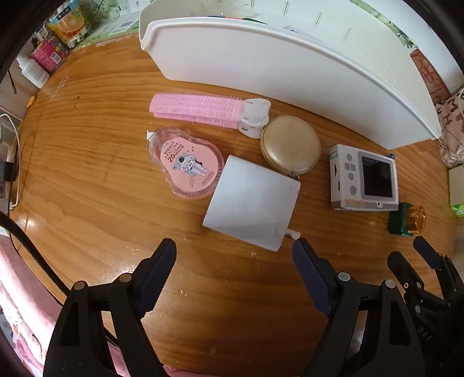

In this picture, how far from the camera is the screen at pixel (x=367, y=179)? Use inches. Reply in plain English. I'd say 5 inches.
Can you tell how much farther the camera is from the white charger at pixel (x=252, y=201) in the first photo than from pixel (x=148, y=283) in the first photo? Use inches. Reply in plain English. Roughly 2 inches.
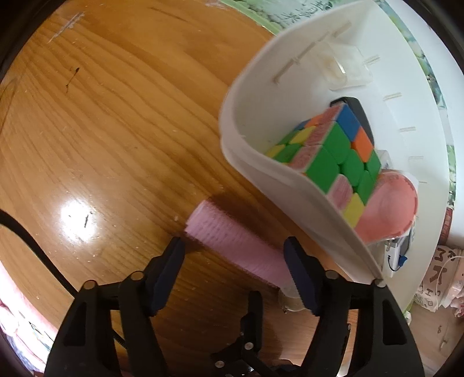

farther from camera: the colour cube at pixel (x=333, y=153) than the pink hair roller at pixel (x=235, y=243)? No
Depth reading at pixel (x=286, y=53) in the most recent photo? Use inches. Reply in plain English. 5 inches from the camera.
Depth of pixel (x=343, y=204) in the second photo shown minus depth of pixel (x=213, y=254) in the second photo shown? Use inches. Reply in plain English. -2 inches.
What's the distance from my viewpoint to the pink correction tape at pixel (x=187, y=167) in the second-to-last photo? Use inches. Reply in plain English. 5 inches or so.
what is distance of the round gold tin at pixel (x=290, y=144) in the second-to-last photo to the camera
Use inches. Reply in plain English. It's 5 inches away.
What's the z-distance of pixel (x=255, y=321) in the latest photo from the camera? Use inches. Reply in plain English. Around 4 inches.
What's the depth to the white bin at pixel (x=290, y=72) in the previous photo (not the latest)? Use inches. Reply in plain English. Maybe 4 inches.
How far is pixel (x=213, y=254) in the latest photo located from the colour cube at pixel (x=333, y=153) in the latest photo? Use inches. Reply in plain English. Around 4 inches.
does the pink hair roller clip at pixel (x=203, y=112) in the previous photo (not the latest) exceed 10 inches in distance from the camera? No
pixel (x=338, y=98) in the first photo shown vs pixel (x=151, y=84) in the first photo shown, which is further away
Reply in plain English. I think pixel (x=151, y=84) in the first photo shown.
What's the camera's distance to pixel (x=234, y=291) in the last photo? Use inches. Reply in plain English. Roughly 5 inches.
